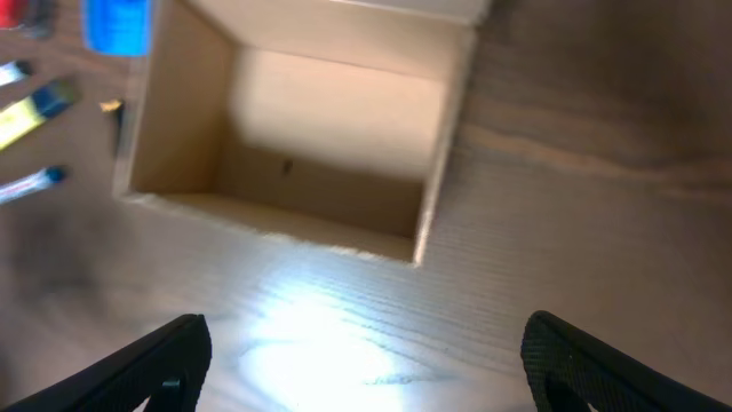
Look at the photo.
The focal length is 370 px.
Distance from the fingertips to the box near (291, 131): 10 in.
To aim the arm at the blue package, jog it 8 in left and 3 in up.
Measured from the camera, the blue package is 12 in away.
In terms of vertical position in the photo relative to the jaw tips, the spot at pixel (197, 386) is further down.
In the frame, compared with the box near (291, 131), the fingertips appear lower.
